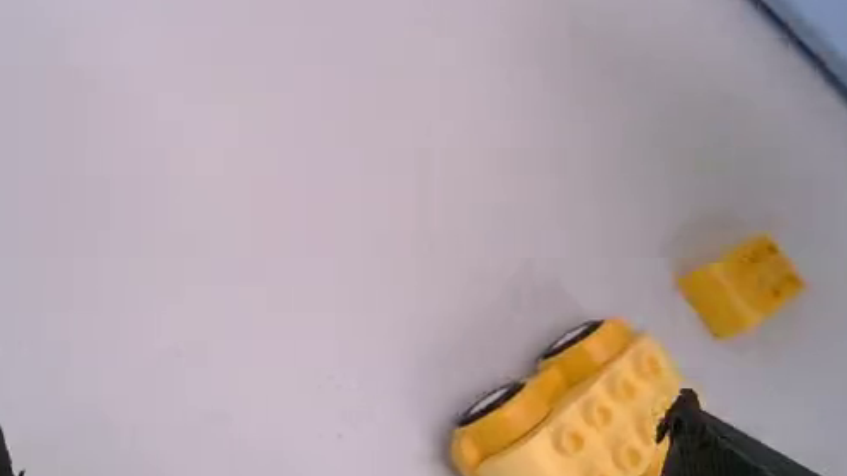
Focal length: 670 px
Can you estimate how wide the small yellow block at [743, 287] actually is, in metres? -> ~0.030 m.
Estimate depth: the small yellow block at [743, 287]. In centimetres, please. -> ~29.8 cm.
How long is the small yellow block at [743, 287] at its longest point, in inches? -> ~2.0 in.
